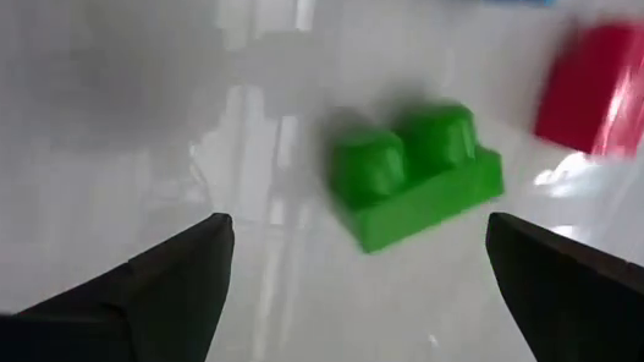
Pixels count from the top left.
**Question:** What's the z-distance of the small green studded plastic brick @ [412, 188] from the camera in cm?
**Answer:** 14.2

**Question:** How far away does point [176, 100] sit from the point where this was shot in cm?
**Answer:** 13.1

**Question:** How much further away from here is point [457, 313] than point [583, 292] in cm?
**Answer:** 15.1

**Question:** What depth would a depth sensor at the camera report for point [285, 252] in cm?
**Answer:** 16.9

**Question:** How far do you reckon the small green studded plastic brick @ [412, 188] is from point [230, 296] in cm?
**Answer:** 8.8

**Question:** Give an estimate of the distance between point [457, 313] and point [583, 292]. In cm, please.
**Answer:** 16.2

**Question:** What is the distance between the camera and point [230, 296] in cm?
**Answer:** 16.8

**Question:** Camera distance of point [158, 301] in cm?
**Answer:** 6.7

